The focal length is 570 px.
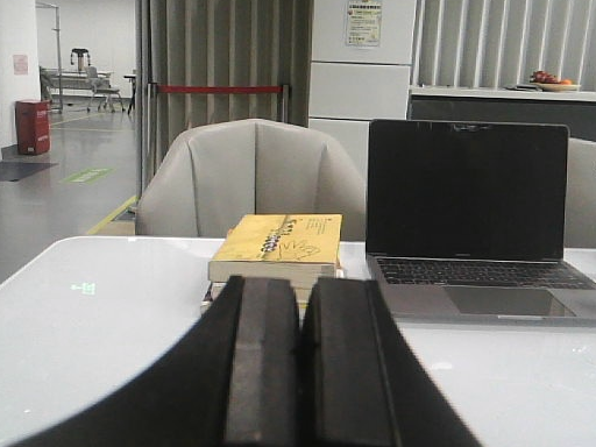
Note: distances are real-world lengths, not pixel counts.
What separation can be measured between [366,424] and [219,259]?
0.59m

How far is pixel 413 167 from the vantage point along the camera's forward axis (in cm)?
84.2

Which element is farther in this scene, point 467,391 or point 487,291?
point 487,291

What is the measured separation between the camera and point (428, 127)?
835mm

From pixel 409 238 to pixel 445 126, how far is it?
174mm

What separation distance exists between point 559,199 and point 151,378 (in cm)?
88.1

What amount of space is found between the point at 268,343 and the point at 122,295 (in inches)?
25.96

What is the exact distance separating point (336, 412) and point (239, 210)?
45.44 inches

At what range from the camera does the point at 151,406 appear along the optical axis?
0.241 feet

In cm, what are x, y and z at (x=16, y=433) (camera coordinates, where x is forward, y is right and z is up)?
(45.3, -21.5, -16.0)

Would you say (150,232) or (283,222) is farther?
(150,232)

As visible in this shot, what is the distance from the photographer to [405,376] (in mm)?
85

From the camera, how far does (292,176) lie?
122.2 centimetres

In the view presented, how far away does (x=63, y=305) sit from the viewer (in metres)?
0.68

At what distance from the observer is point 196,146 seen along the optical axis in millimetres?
1178

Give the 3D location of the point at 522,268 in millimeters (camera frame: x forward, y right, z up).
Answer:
(824, 321, -64)

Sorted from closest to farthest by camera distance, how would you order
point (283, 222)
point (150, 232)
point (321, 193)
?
point (283, 222)
point (150, 232)
point (321, 193)

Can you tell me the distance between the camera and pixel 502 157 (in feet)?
2.77

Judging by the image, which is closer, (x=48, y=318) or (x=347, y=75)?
(x=48, y=318)

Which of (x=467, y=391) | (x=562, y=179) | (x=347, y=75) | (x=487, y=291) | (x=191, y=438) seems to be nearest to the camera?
(x=191, y=438)

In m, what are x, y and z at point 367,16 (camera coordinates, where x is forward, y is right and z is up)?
(3.181, 0.393, 1.173)

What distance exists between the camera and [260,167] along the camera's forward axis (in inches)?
48.80

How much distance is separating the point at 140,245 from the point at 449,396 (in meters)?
0.55
